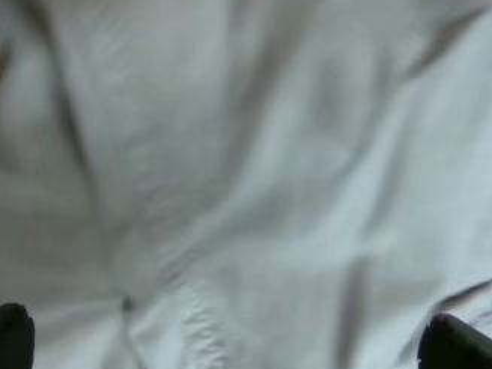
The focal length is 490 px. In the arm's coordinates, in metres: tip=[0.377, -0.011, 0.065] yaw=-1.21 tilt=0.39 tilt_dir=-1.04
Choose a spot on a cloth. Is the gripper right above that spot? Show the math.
Cloth: at (327, 128)
Where the gripper would land: (142, 180)
Gap right in the picture: about 0.070 m
Gap up in the picture: about 0.009 m
Picture right, in the arm's axes = (cos(yaw), sin(yaw)) = (cos(-1.21), sin(-1.21)) = (0.353, -0.936)
Picture up, in the arm's axes = (-sin(yaw), cos(yaw)) = (0.936, 0.353)
Move = gap right * picture right + gap up * picture up = 0.070 * (0.353, -0.936) + 0.009 * (0.936, 0.353) = (0.033, -0.062) m
Goal = tip + move = (0.377, -0.011) + (0.033, -0.062) = (0.410, -0.073) m
Length of the move = sqrt(0.033^2 + (-0.062)^2) = 0.070 m
Lined up (within 0.02 m)? 0.070 >= 0.02, so no
